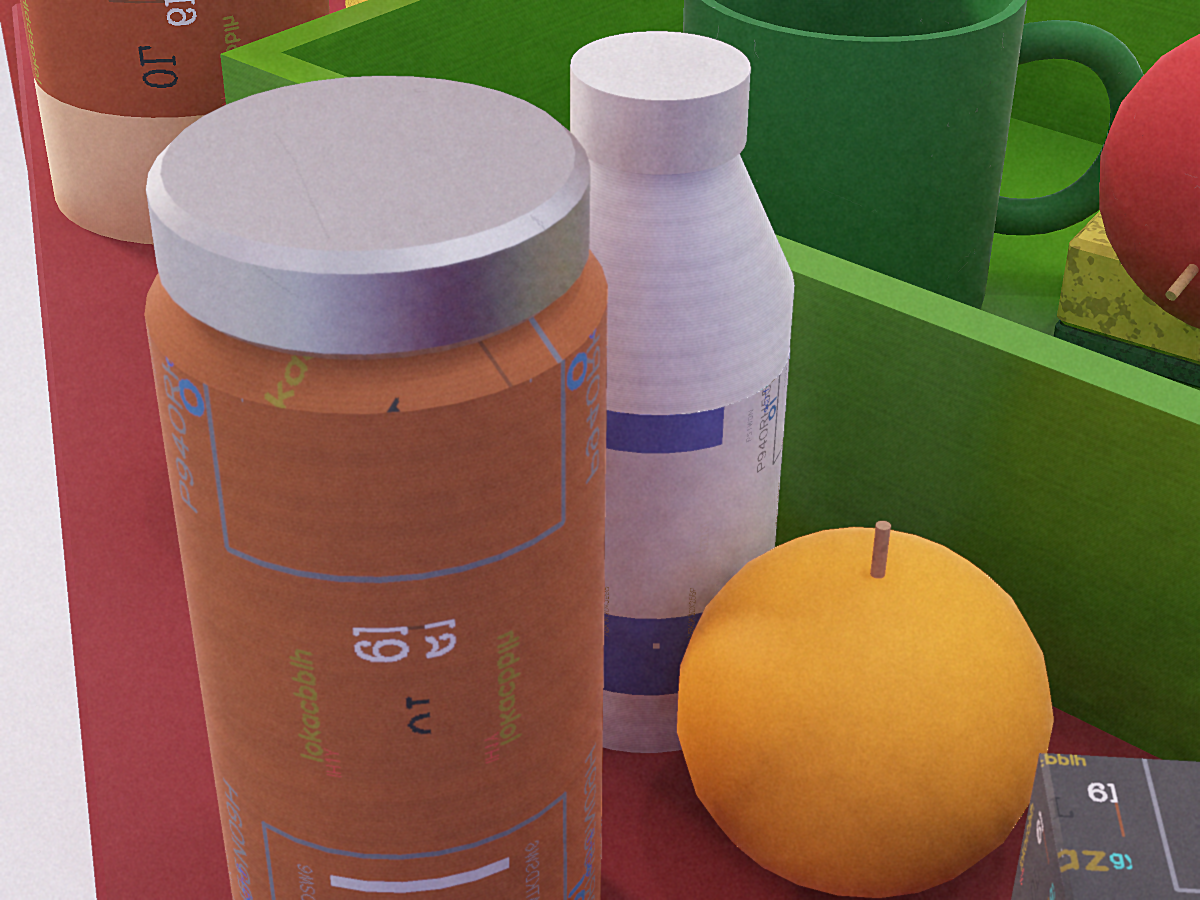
<question>Estimate, in the real 3D scene, the distance from the mug at [901, 126] to the point at [187, 199].
(a) 0.249 m
(b) 0.127 m
(c) 0.065 m
(d) 0.489 m</question>
<answer>(a) 0.249 m</answer>
<question>Any idea how far the point at [1046, 255] is from the bottle at [678, 354]?
(a) 0.250 m
(b) 0.393 m</question>
<answer>(a) 0.250 m</answer>
<question>Note to self: check how much farther the mug at [901, 126] is from the camera than the bottle at [678, 354].
(a) 0.471 m
(b) 0.070 m
(c) 0.249 m
(d) 0.132 m</question>
<answer>(d) 0.132 m</answer>
<question>How far is it from the point at [177, 499] over to the jar at [389, 485]?
(a) 0.039 m
(b) 0.077 m</question>
<answer>(a) 0.039 m</answer>
<question>how far between the point at [421, 647] and the point at [149, 407]
(a) 0.055 m
(b) 0.114 m
(c) 0.488 m
(d) 0.236 m</question>
<answer>(d) 0.236 m</answer>
<question>Need depth of the jar at [389, 485] from the camera.
(a) 0.229 m
(b) 0.394 m</question>
<answer>(a) 0.229 m</answer>
<question>What depth would a depth sensor at the camera report for the point at [1046, 255]?
(a) 0.771 m
(b) 0.525 m</question>
<answer>(b) 0.525 m</answer>
<question>which is nearer, the point at [252, 186] or the point at [722, 123]
(a) the point at [252, 186]
(b) the point at [722, 123]</question>
<answer>(a) the point at [252, 186]</answer>
